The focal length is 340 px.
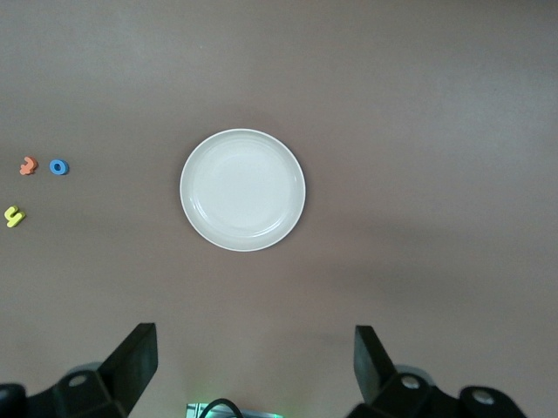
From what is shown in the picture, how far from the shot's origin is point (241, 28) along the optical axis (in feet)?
1.638

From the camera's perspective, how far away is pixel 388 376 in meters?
0.112

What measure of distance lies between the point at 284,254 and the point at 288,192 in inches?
4.47

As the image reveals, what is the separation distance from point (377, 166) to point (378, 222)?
0.314 feet

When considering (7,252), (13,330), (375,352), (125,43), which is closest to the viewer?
(375,352)

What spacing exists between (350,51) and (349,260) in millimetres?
340

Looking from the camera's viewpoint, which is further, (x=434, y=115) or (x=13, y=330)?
(x=13, y=330)

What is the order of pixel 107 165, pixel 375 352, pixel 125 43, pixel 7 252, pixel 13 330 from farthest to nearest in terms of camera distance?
pixel 13 330 → pixel 7 252 → pixel 107 165 → pixel 125 43 → pixel 375 352

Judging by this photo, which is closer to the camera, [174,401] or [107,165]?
[107,165]

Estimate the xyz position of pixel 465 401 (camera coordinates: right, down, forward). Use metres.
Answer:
(0.052, 0.055, 0.095)

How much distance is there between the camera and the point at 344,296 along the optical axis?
0.610 m

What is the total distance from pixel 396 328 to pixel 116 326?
1.710 feet

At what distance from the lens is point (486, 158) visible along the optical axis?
54.9 cm

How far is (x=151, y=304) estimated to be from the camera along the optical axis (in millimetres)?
612

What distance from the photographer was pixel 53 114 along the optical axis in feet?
1.731

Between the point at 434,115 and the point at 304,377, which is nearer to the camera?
the point at 434,115

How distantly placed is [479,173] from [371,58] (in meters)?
0.260

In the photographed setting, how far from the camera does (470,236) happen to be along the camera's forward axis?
58.2cm

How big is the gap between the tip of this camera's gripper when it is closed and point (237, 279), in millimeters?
447

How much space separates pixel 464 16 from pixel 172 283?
0.637 metres

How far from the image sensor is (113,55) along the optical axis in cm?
50.7

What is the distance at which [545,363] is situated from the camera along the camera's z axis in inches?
25.42

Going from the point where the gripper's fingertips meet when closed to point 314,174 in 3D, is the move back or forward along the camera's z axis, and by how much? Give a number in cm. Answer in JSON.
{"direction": "forward", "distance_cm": 39.1}

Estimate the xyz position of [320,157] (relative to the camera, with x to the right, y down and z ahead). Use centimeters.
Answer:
(6.4, -8.6, 54.8)

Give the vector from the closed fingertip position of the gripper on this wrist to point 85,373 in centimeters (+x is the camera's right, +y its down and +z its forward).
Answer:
(-5.4, -0.6, -5.3)

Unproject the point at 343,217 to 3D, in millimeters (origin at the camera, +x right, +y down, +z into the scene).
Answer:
(106, 12, 573)

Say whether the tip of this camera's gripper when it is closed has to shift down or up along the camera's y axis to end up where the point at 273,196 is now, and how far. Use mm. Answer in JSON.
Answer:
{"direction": "up", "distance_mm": 83}
